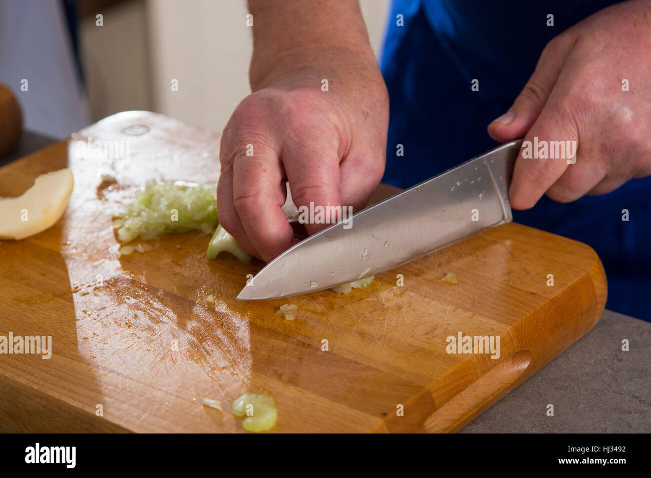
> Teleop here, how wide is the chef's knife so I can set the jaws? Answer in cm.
4.1 centimetres
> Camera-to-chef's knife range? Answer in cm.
67.5 centimetres
